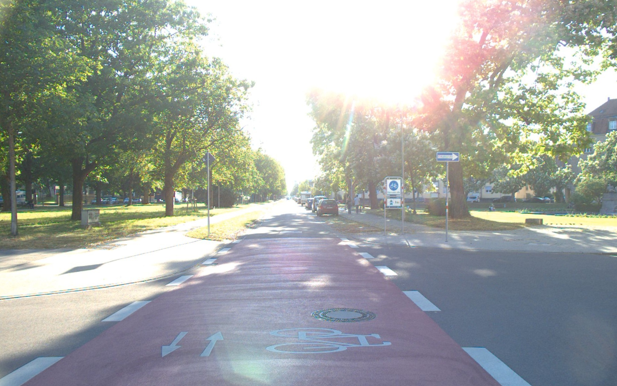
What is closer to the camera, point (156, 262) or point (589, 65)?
point (156, 262)

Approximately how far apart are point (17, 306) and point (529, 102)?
76.9ft

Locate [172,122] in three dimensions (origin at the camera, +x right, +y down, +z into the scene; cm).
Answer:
(-822, -402, 3290)

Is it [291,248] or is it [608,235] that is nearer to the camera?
[291,248]

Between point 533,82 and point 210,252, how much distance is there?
18.3m

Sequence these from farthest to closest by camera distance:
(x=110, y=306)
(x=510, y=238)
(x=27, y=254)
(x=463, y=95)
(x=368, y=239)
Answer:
(x=463, y=95)
(x=368, y=239)
(x=510, y=238)
(x=27, y=254)
(x=110, y=306)

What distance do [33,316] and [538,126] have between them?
27.0 meters

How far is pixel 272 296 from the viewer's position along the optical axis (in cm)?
828

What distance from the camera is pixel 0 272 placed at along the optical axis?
1118 cm

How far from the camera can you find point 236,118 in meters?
34.5

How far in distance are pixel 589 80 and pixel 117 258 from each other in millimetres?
24794

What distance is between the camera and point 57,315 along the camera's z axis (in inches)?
289

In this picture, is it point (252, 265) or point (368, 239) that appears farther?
point (368, 239)

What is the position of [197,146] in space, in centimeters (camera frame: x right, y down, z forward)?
(-759, -299, 3728)

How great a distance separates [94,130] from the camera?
22511 millimetres

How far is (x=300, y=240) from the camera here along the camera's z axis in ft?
62.9

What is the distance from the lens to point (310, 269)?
38.2 feet

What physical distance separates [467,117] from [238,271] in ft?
60.0

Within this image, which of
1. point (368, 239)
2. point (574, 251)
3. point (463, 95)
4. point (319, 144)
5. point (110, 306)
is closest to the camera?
point (110, 306)

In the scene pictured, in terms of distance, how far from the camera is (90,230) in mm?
21570

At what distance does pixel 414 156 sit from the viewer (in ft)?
134

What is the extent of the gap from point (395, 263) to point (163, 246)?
8.13 meters

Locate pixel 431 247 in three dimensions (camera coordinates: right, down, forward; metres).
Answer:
(3.73, 1.58, 16.44)
